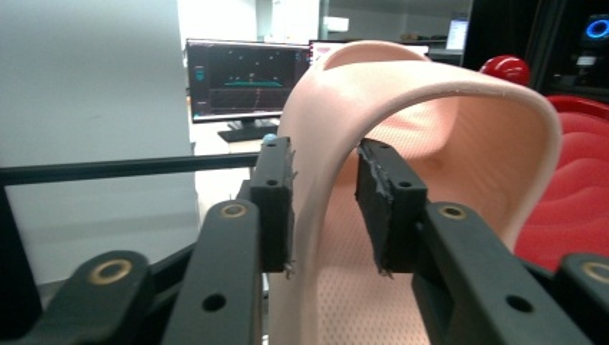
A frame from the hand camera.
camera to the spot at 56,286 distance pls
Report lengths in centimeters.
The spot at 56,286 sits about 140.6 centimeters away.
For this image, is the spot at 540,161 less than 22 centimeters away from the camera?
Yes.
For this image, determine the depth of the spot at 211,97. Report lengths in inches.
About 55.2 inches from the camera.
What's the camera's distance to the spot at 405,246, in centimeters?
Its depth is about 8.5 centimeters.
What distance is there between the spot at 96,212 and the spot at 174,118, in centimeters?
approx 54.2 centimeters
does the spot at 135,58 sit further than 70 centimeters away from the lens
Yes.
